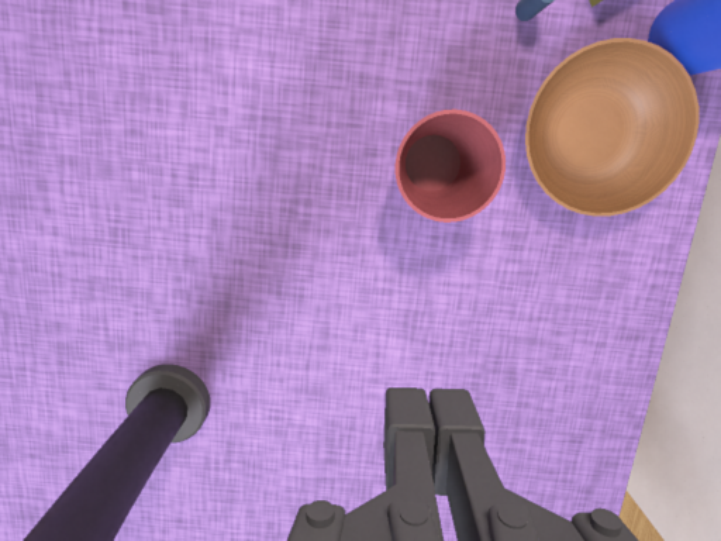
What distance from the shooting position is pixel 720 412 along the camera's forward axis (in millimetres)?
823

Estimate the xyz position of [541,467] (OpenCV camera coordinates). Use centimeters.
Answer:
(21.3, 23.2, 56.4)

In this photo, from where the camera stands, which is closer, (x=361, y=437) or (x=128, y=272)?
(x=128, y=272)

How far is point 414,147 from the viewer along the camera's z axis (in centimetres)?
47.1

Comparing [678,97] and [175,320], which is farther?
[175,320]

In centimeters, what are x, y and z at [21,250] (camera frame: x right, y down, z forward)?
(-35.9, -2.2, 50.7)

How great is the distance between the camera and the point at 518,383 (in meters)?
0.538

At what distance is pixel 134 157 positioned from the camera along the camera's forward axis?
482 mm

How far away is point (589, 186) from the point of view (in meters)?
0.470

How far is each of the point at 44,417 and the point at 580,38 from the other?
0.702m

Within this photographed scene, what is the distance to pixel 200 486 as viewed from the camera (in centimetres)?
57.7

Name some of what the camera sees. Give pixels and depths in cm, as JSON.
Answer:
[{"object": "cup", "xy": [449, 165], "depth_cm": 47.5}, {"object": "bowl", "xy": [611, 127], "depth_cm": 46.4}]

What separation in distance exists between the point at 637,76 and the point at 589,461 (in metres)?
0.420

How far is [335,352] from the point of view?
531 mm

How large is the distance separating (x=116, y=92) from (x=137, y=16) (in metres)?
0.073

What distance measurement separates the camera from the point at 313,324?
0.523m

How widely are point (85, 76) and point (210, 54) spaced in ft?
0.410
